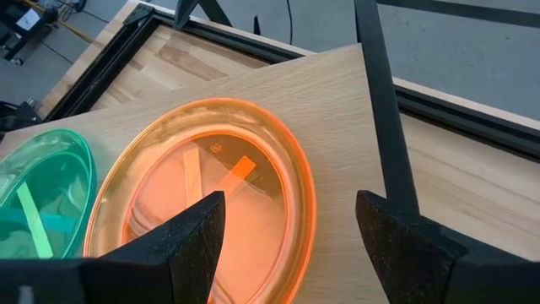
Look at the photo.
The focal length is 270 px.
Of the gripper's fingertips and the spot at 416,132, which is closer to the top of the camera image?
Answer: The spot at 416,132 is closer to the top edge than the gripper's fingertips.
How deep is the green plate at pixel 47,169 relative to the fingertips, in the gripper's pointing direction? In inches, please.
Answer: I'd say 5.4 in.
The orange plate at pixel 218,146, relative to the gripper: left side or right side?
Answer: Left.
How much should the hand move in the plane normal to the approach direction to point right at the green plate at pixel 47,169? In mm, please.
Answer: Shift 219 mm to the left and 48 mm down.
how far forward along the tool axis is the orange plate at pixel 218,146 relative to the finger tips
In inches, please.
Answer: The orange plate at pixel 218,146: 3.5 in.
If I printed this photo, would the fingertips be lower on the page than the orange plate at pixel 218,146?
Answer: Yes.
